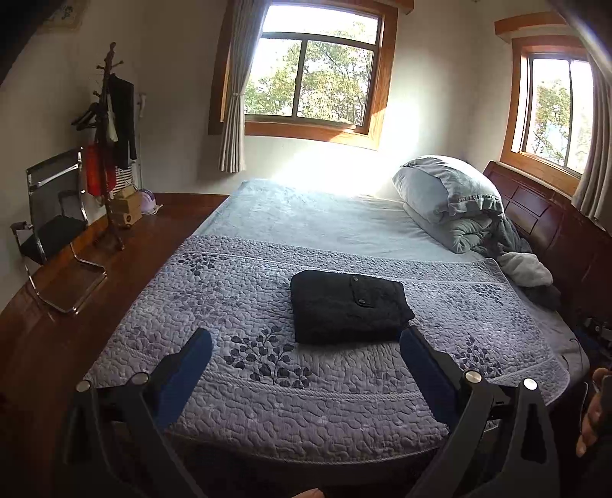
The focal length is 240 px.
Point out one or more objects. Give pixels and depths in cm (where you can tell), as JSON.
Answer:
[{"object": "quilt", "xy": [325, 398], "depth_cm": 43.0}, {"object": "pillow", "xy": [449, 186], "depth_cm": 110.7}, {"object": "wood floor", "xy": [57, 337]}, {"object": "wooden headboard", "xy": [536, 207]}]

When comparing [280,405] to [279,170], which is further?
[279,170]

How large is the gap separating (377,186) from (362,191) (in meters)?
0.166

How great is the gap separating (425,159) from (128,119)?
2244mm

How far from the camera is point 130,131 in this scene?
1.224 m

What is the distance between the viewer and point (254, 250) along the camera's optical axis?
90.0cm

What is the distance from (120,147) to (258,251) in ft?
5.267

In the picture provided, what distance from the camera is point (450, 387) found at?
0.070 metres

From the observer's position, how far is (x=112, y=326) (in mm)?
972

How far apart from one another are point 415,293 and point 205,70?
2575 millimetres

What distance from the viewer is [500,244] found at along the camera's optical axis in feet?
3.339

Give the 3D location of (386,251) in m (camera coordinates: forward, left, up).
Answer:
(1.057, -0.377, 0.043)

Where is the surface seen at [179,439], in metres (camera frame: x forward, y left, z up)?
(0.301, 0.243, -0.343)

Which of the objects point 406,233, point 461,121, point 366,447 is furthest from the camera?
point 461,121

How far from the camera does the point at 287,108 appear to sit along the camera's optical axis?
1.955 m

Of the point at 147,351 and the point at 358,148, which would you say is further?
the point at 358,148

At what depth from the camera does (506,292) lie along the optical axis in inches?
31.88

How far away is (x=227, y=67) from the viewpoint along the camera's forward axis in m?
1.583
